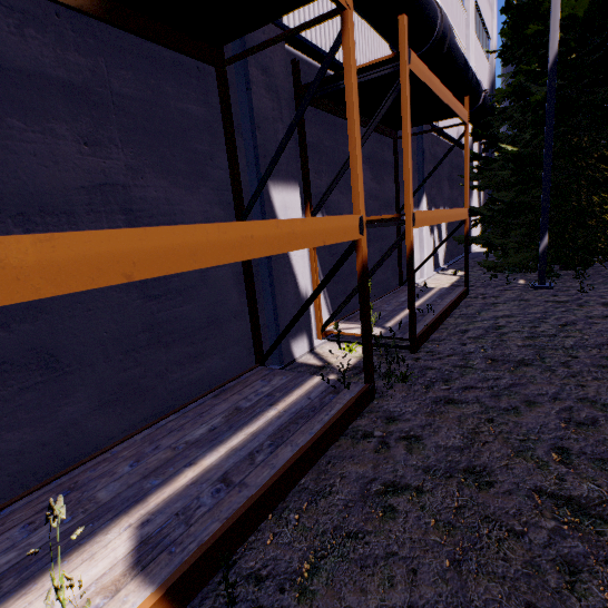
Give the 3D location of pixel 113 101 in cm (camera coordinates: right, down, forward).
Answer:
(-187, -200, 362)

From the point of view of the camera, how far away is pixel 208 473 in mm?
3065

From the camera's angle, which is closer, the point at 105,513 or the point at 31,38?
the point at 105,513

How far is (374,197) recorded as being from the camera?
28.8 ft

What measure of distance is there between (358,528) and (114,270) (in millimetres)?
2389

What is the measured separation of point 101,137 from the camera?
354cm

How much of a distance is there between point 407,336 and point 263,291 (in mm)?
2515

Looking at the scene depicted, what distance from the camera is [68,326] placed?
3.38 metres

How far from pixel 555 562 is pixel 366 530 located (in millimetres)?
1189

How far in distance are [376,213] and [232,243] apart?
7.20 metres

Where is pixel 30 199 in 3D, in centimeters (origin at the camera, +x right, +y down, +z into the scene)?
(-229, -88, 311)

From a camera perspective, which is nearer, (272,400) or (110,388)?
(110,388)

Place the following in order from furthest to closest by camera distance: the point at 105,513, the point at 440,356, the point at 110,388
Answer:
the point at 440,356 > the point at 110,388 > the point at 105,513

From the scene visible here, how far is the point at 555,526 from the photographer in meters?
2.41

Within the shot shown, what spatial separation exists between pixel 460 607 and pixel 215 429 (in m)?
2.56

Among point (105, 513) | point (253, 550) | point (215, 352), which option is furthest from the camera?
point (215, 352)

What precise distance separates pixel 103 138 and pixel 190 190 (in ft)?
3.43

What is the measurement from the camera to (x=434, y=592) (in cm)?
208

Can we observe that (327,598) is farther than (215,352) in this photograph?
No

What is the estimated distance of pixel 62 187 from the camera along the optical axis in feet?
10.8

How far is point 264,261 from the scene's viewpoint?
17.6ft

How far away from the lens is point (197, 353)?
15.0ft

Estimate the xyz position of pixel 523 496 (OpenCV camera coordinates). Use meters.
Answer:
(1.72, 1.49, 2.69)
